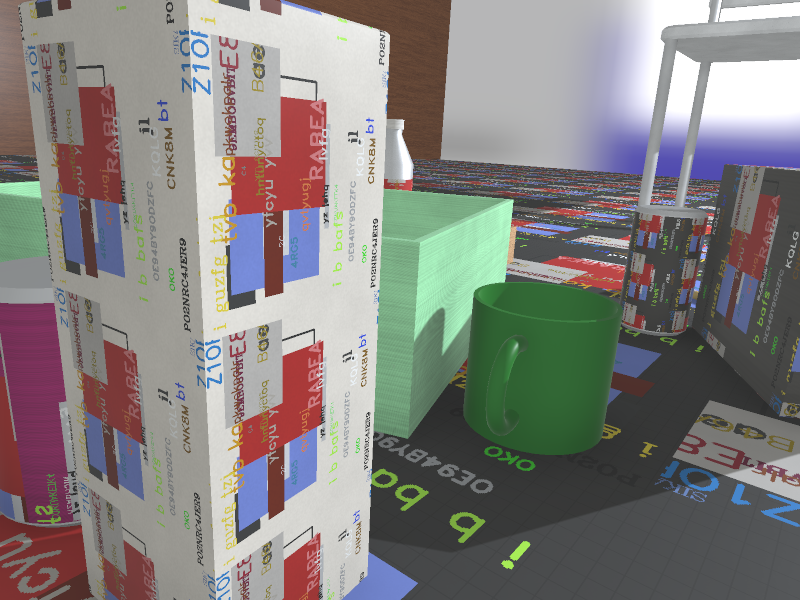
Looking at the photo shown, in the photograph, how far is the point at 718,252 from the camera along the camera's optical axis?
538 mm

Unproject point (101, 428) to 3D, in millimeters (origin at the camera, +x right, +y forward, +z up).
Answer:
(-97, 183, -42)

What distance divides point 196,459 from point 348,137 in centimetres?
10.2

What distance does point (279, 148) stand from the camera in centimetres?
14.8

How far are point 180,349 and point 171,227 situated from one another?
3.2 centimetres

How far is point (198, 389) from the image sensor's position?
14.6 centimetres

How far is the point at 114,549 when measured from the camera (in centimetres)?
19.5

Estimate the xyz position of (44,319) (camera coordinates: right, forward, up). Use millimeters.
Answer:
(-140, 221, -8)

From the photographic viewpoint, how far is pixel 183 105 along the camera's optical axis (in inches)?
4.99

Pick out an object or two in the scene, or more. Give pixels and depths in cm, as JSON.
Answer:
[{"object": "box", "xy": [214, 286], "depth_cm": 14.0}, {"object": "mug", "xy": [544, 368], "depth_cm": 31.6}]

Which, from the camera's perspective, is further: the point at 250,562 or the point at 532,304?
the point at 532,304

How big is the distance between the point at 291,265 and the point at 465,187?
2.186 m

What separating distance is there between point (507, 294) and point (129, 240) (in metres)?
0.281

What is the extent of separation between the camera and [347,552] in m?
0.215

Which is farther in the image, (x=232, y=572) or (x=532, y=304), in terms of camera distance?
(x=532, y=304)

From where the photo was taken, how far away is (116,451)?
0.589 ft

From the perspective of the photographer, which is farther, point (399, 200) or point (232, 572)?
point (399, 200)

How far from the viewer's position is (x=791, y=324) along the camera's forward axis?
1.284 ft
